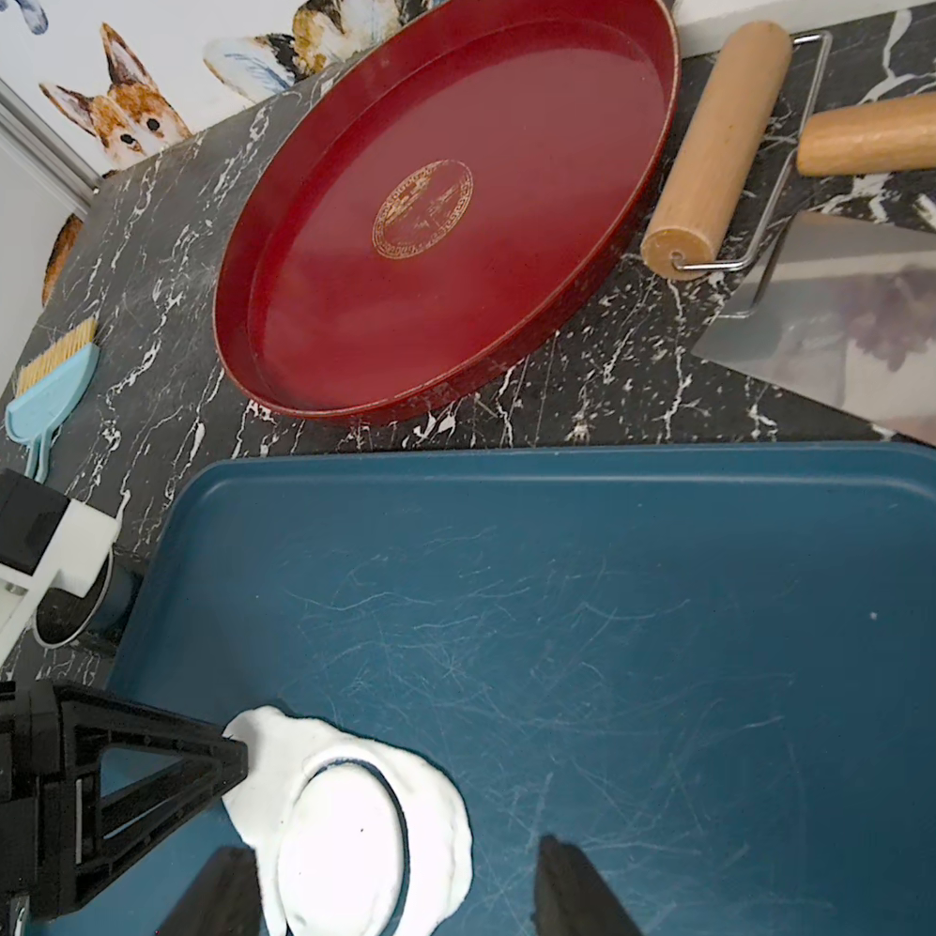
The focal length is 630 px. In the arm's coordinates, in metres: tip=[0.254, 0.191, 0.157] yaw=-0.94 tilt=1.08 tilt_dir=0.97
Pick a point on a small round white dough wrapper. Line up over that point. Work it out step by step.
Small round white dough wrapper: at (340, 870)
Spot straight below the gripper: (625, 892)
Error right in the picture ≈ -0.106 m
Error up in the picture ≈ 0.007 m
Picture right, in the arm's axes = (cos(yaw), sin(yaw)) = (cos(-0.94), sin(-0.94)) = (0.590, -0.808)
Picture up, in the arm's axes = (-sin(yaw), cos(yaw)) = (0.808, 0.590)
Move = error right × picture right + error up × picture up = -0.106 × (0.590, -0.808) + 0.007 × (0.808, 0.590) = (-0.057, 0.090) m
Goal = tip + move = (0.254, 0.191) + (-0.057, 0.090) = (0.197, 0.281) m
Distance to move = √((-0.057)² + 0.090²) = 0.107 m
Lined up to begin with (within 0.02 m)? 0.107 ≥ 0.02, so no
